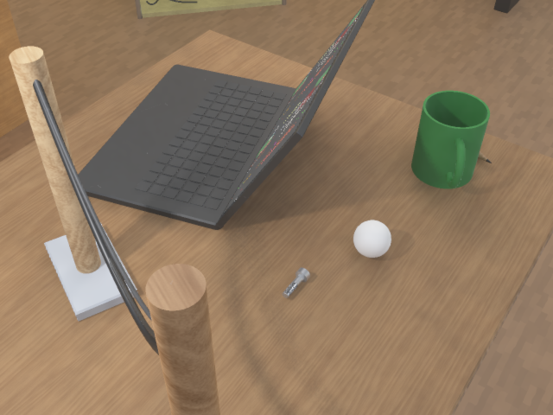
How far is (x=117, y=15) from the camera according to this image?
2498 millimetres

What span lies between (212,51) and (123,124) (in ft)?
0.801

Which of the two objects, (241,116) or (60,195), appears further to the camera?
(241,116)

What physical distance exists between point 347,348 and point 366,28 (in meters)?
1.974

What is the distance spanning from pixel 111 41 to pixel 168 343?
7.213 ft

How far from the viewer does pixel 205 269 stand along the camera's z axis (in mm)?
730

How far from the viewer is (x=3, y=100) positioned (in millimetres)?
1894

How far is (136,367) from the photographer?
63.8cm

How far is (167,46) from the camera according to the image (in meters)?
2.332

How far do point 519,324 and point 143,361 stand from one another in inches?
42.21

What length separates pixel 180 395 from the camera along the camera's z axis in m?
0.365

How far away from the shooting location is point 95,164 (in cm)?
84.2

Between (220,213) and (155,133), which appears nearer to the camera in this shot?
(220,213)

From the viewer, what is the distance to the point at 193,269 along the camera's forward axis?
1.078ft

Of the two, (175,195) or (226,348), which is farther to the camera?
(175,195)

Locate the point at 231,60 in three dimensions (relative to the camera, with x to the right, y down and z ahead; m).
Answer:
(-0.074, -0.239, 1.050)

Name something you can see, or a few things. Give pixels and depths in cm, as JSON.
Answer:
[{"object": "bolt", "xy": [299, 278], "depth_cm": 70.6}, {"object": "laptop", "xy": [209, 138], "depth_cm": 88.1}]

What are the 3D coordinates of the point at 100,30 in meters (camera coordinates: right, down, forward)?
(-0.657, -0.661, 2.410)
